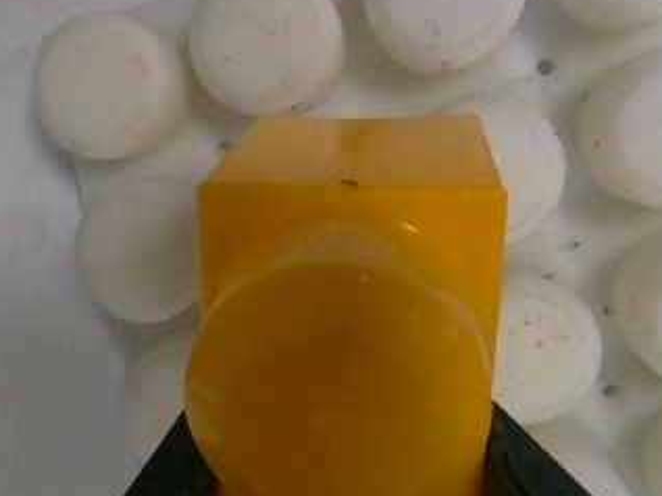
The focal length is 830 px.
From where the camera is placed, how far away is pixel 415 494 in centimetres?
7.3

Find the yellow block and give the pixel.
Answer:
[346,374]

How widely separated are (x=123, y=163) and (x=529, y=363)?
92 mm

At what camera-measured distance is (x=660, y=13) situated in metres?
0.147

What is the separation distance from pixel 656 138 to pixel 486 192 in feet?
0.246

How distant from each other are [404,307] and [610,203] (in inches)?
4.15

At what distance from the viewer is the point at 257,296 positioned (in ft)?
0.230

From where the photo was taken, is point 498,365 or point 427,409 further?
point 498,365

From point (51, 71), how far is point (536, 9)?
0.094 m

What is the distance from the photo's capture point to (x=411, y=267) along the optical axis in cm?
7.5

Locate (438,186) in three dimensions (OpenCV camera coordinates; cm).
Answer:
(1.1, -0.6, 8.5)

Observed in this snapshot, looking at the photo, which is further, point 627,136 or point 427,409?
point 627,136

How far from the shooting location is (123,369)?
190 millimetres

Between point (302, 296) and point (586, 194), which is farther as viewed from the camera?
point (586, 194)

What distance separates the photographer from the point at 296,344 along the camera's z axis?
70 millimetres

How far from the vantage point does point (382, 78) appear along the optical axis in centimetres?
16.5

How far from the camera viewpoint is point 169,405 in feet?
0.546

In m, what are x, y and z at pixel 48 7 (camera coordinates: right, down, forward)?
(-0.063, -0.054, 0.182)
